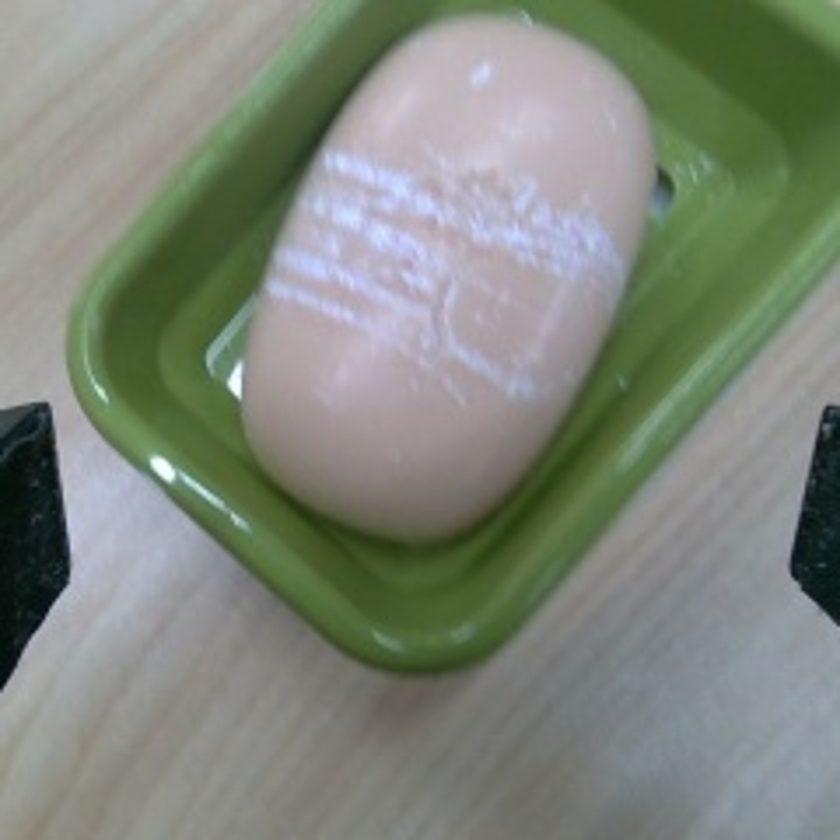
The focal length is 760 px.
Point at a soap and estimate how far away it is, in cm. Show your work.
Location: (460, 236)
Opposite edges: (293, 207), (600, 344)
Size in pixels = sqrt((600 - 293)**2 + (344 - 207)**2) = 336 px
Actual size ~ 5.4 cm
Distance = focal length * actual size / size in pixels = 760 * 5.4 / 336 = 12.2 cm
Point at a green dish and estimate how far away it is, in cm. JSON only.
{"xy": [768, 82], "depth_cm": 12.9}
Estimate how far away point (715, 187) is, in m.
0.143
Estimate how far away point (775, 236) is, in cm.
12.4
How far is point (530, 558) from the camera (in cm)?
11.9
